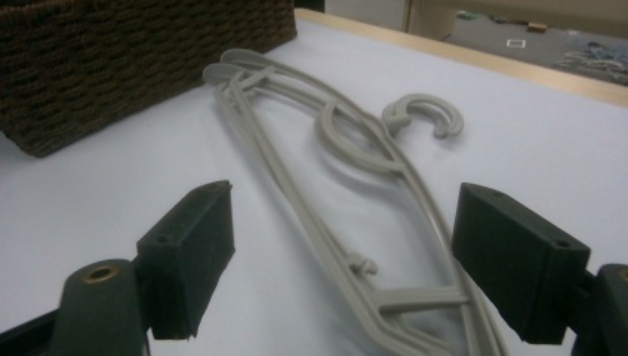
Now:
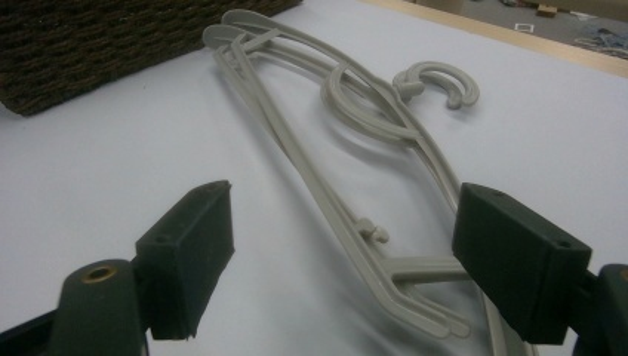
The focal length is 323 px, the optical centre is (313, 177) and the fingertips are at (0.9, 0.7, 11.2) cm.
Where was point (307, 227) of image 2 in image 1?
[302, 259]
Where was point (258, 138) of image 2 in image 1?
[256, 172]
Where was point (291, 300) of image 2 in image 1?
[288, 331]
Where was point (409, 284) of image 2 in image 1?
[397, 313]
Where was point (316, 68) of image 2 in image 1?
[310, 103]
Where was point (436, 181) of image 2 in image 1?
[422, 211]
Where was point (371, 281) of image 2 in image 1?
[359, 313]
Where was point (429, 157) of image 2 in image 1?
[416, 190]
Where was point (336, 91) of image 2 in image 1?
[328, 126]
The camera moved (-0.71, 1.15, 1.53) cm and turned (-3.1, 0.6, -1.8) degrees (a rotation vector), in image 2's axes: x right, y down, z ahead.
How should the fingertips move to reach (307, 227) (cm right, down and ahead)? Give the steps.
In image 1: (302, 259)
Lens distortion: small
Corrected for the turn = (302, 259) rotated by (3.1, -0.6, 1.8) degrees = (296, 240)
Shift in y = 240 - 227 = 13 px
Pixels from centre = 240 - 177 = 63 px
Depth = (focal length * move down - pixels from centre * move ahead) / shift = (323 * 1.15 - 63 * 1.53) / 13 = (371.45 - 96.39) / 13 = 275.06 / 13 = 21.2 cm
Right of the camera = (x - centre x) * depth / focal length = (307 - 313) * 21.2 / 323 = -0.4 cm
Down from the camera = (y - centre y) * depth / focal length = (227 - 177) * 21.2 / 323 = 3.3 cm
From the fingertips = (right, down, depth) - fingertips = (-0.4, 3.3, 21.2) - (0.9, 0.7, 11.2) = (-1.3, 2.6, 10.0) cm
If I closed now, would that point be between the fingertips? no
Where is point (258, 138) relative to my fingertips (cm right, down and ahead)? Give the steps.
In image 1: (256, 172)
Lens distortion: small
Corrected for the turn = (256, 172) rotated by (3.1, -0.6, 1.8) degrees = (253, 153)
Shift in y = 153 - 138 = 15 px
Pixels from centre = 153 - 177 = -24 px
Depth = (focal length * move down - pixels from centre * move ahead) / shift = (323 * 1.15 - (-24) * 1.53) / 15 = (371.45 - (-36.72)) / 15 = 408.17 / 15 = 27.2 cm
Right of the camera = (x - centre x) * depth / focal length = (258 - 313) * 27.2 / 323 = -4.6 cm
Down from the camera = (y - centre y) * depth / focal length = (138 - 177) * 27.2 / 323 = -3.3 cm
From the fingertips = (right, down, depth) - fingertips = (-4.6, -3.3, 27.2) - (0.9, 0.7, 11.2) = (-5.5, -4.0, 16.0) cm
If I closed now, would that point be between the fingertips? no
